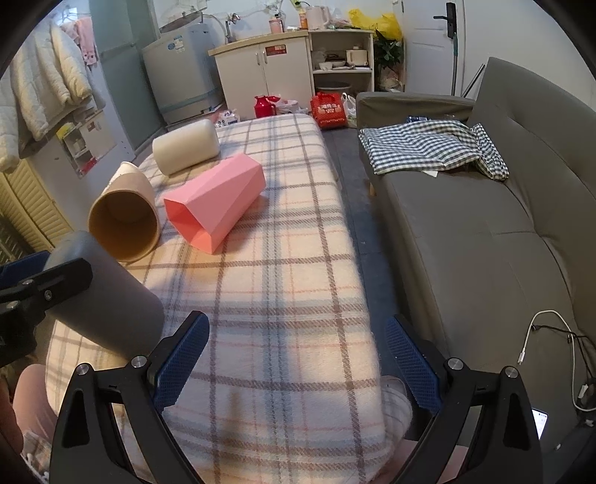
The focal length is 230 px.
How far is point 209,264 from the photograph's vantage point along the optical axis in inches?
7.99

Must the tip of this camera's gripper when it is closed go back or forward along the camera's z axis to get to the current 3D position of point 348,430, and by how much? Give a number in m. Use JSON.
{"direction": "back", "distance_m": 0.023}

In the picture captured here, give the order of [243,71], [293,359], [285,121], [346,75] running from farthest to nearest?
[346,75]
[243,71]
[285,121]
[293,359]

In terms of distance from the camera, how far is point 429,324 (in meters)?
0.37

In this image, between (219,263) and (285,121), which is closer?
(219,263)

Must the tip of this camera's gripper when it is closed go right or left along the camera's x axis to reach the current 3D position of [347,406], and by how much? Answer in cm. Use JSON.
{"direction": "right", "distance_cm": 2.9}

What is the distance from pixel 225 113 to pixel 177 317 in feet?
5.88

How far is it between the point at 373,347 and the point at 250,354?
0.09 metres

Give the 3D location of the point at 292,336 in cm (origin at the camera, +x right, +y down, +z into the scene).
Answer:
(-0.4, 6.0, 15.3)

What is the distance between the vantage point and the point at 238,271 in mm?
194

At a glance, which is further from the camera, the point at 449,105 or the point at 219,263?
the point at 449,105

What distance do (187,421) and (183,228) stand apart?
0.18 meters

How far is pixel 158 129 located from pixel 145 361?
2109 millimetres

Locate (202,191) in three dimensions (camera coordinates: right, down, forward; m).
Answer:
(-0.081, -0.049, 0.177)

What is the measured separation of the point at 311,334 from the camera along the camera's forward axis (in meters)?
0.15

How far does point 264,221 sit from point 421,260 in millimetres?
351

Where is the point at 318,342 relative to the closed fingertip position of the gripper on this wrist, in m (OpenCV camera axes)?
(0.012, 0.027, 0.018)

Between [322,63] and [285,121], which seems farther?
[322,63]

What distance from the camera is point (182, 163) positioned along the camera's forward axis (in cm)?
31.7

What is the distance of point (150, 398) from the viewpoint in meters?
0.05

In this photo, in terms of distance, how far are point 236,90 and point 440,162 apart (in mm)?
1599

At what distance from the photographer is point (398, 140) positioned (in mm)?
674

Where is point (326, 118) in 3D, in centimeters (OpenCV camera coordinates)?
(20.5, -95.1, 146.6)

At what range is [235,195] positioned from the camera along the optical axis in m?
0.20

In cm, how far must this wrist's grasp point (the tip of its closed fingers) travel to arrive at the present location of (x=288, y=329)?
3.5

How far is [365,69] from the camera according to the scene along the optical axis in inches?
52.07

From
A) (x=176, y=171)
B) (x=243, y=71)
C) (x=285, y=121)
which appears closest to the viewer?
(x=176, y=171)
